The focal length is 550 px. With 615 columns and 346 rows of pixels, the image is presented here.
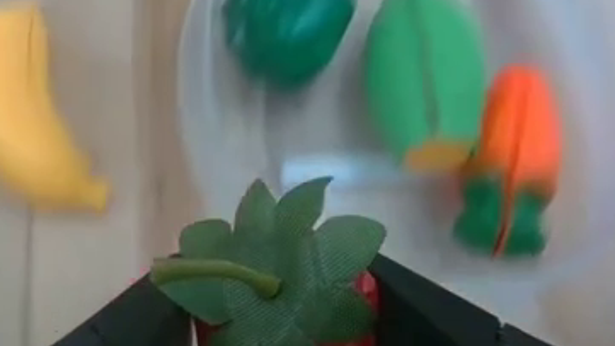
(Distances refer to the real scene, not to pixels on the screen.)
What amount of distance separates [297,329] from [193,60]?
19.4cm

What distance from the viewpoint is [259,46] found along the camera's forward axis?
22.3cm

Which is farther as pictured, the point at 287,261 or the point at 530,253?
the point at 530,253

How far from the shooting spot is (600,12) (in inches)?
12.71

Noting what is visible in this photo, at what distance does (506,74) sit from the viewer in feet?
0.863

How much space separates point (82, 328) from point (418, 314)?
0.047 meters

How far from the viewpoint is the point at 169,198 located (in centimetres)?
23.4

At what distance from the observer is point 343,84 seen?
267 millimetres

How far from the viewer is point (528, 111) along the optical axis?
9.52 inches

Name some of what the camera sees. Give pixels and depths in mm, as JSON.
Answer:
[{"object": "strawberry", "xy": [276, 316], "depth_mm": 86}]

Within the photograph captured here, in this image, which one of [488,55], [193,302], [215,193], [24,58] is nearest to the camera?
[193,302]

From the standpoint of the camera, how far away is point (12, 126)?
0.646 ft

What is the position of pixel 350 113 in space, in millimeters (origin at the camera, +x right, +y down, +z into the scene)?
(19, -27, 263)

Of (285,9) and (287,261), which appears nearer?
(287,261)

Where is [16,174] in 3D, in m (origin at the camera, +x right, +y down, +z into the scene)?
(-0.111, 0.001, 0.199)

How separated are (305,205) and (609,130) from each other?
0.835ft

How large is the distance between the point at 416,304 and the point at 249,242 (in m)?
0.028

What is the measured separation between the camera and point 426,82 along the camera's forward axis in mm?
221
